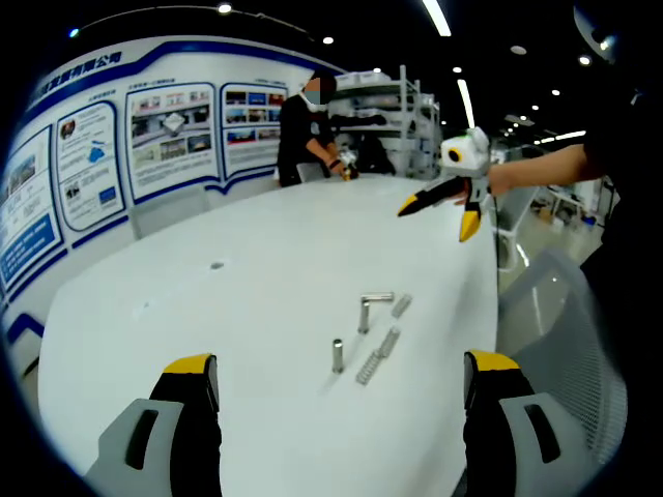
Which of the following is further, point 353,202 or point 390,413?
point 353,202

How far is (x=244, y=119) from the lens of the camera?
1947mm

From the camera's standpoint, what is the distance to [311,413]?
7.95 inches

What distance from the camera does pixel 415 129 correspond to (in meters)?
2.367

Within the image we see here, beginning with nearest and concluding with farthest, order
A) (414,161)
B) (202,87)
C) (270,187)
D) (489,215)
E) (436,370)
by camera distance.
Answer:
(436,370), (489,215), (202,87), (270,187), (414,161)

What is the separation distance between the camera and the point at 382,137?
2422mm

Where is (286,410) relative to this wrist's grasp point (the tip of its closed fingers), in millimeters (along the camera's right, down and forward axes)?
(-62, 124, 88)

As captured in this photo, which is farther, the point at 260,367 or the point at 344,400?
the point at 260,367

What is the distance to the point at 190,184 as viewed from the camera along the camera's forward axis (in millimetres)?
1718

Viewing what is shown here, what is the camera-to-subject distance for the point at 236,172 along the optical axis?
2.120 m

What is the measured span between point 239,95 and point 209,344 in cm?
252.5

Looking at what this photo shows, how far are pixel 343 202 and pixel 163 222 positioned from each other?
0.864 metres

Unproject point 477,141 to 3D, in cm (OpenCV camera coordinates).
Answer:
(22.1, -17.8, 26.2)

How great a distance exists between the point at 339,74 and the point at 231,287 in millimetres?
3915

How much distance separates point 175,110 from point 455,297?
2.402m

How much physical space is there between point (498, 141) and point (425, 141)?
2555 millimetres

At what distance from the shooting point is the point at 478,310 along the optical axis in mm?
337

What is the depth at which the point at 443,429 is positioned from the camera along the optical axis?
0.168 metres

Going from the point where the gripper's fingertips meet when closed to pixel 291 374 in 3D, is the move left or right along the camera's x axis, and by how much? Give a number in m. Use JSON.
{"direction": "left", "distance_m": 0.063}

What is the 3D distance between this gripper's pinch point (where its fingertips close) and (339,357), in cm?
13.9

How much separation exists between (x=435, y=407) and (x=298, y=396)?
166 mm

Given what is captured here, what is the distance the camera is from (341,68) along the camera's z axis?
109.18 inches

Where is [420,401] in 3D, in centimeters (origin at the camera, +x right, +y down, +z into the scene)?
(10.0, 17.7, 20.7)

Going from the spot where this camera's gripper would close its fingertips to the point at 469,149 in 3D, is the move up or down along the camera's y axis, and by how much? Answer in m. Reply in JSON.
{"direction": "up", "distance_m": 0.222}

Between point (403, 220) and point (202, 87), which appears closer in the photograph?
point (403, 220)

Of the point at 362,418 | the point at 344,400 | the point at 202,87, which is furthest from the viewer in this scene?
the point at 202,87

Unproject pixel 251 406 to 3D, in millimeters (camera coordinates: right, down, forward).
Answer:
(-103, 183, 203)
